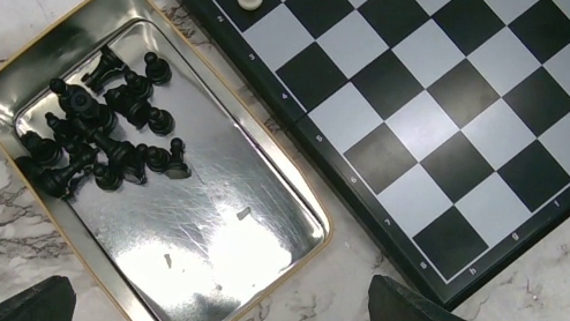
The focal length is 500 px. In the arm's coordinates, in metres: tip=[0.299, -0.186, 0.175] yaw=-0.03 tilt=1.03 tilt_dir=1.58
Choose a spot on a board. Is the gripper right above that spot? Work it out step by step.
Board: pixel (474, 71)
Where the gripper would land: (244, 294)
Error right in the picture: about 0.139 m
Error up in the picture: about 0.131 m
Picture right, in the arm's axes = (cos(yaw), sin(yaw)) = (cos(-0.03), sin(-0.03)) = (1.000, -0.030)
Picture up, in the arm's axes = (-sin(yaw), cos(yaw)) = (0.030, 1.000)
Move = error right * picture right + error up * picture up = 0.139 * (1.000, -0.030) + 0.131 * (0.030, 1.000) = (0.143, 0.127) m
Goal = tip + move = (0.299, -0.186) + (0.143, 0.127) = (0.442, -0.059) m
Distance to move = sqrt(0.143^2 + 0.127^2) = 0.191 m
Lined up (within 0.02 m)? 0.191 >= 0.02, so no
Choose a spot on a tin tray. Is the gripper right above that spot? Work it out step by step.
Tin tray: pixel (189, 244)
Where the gripper would land: (244, 294)
Error right in the picture: about -0.033 m
Error up in the picture: about 0.031 m
Picture right, in the arm's axes = (cos(yaw), sin(yaw)) = (cos(-0.03), sin(-0.03)) = (1.000, -0.030)
Picture up, in the arm's axes = (-sin(yaw), cos(yaw)) = (0.030, 1.000)
Move = error right * picture right + error up * picture up = -0.033 * (1.000, -0.030) + 0.031 * (0.030, 1.000) = (-0.032, 0.032) m
Goal = tip + move = (0.299, -0.186) + (-0.032, 0.032) = (0.267, -0.154) m
Distance to move = sqrt((-0.032)^2 + 0.032^2) = 0.045 m
Lined up (within 0.02 m)? 0.045 >= 0.02, so no
